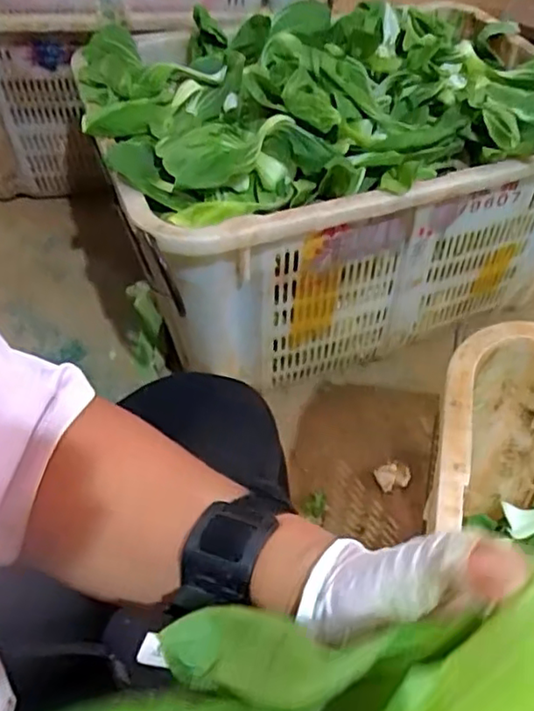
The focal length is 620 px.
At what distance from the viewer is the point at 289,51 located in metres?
0.848

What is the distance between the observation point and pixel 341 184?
0.686 metres

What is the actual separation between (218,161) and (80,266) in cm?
54.8

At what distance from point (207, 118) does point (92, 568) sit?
0.586m

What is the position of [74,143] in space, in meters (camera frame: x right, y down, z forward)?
(-0.325, -0.367, 1.101)

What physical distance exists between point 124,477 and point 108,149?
52.2cm

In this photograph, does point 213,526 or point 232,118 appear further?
point 232,118

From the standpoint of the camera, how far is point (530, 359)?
22.03 inches

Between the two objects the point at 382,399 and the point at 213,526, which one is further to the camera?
the point at 382,399

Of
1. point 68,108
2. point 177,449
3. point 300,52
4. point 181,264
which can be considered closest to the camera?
point 177,449

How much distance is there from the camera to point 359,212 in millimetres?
670

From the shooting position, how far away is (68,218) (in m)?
1.197

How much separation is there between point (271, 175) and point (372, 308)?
9.14 inches

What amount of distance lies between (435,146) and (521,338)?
0.928 ft

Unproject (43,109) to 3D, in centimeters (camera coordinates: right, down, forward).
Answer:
(-36.5, -41.0, 106.3)

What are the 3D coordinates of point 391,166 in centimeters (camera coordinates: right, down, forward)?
(14.6, -21.9, 70.0)

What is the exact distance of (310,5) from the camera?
0.921 m

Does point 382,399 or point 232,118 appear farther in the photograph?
point 382,399

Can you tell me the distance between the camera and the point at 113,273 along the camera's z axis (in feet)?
3.790

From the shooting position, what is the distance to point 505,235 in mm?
834

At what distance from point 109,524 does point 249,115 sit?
55.8 cm

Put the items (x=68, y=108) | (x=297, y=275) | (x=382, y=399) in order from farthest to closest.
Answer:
(x=68, y=108), (x=382, y=399), (x=297, y=275)

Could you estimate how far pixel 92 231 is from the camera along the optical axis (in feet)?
3.916
